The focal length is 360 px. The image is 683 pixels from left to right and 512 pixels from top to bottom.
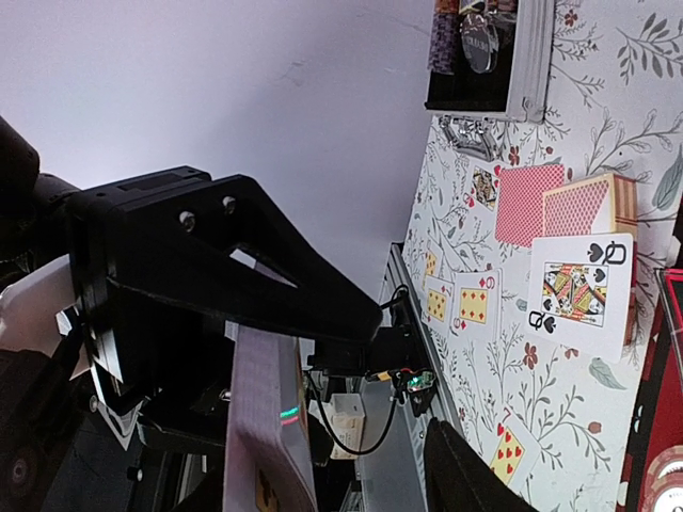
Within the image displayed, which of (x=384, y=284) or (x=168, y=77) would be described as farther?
(x=384, y=284)

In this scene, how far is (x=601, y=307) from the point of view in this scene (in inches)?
5.99

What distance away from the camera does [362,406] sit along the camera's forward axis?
78.8 cm

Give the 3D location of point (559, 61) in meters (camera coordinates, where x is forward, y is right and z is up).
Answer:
(0.207, 0.158, 0.140)

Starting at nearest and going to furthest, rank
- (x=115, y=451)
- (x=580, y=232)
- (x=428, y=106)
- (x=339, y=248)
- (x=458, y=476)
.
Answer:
(x=458, y=476) < (x=580, y=232) < (x=428, y=106) < (x=339, y=248) < (x=115, y=451)

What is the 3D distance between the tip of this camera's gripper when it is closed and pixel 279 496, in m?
0.026

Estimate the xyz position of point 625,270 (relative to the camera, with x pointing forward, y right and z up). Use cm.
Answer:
(13.7, 13.4, -0.8)

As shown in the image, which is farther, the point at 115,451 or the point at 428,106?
the point at 115,451

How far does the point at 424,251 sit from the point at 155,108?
1.529 feet

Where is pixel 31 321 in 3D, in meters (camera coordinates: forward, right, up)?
(0.087, -0.102, -0.022)

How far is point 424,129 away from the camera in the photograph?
56.2 centimetres

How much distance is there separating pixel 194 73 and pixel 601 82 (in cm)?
51.8

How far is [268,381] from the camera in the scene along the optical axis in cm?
7.9

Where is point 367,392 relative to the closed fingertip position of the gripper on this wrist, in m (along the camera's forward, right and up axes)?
(0.665, 0.052, -0.250)

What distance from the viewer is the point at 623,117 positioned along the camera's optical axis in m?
0.155

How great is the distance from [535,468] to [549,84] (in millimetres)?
282

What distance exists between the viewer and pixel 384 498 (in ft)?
1.769

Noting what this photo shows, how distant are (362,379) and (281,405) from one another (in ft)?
2.600

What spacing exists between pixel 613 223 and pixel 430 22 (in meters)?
0.463

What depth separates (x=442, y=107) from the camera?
0.349 m

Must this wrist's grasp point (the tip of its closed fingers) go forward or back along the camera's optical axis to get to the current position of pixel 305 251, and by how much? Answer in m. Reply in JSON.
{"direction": "forward", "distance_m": 0.027}

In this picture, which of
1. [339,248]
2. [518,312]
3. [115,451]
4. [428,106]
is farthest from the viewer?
[115,451]

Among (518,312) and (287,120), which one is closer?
(518,312)

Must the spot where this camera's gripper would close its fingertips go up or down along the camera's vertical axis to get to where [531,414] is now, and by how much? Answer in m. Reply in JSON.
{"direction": "down", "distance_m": 0.064}

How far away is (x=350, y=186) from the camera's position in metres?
0.605

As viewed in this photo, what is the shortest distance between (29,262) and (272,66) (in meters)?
0.459

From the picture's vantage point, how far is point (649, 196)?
0.141 meters
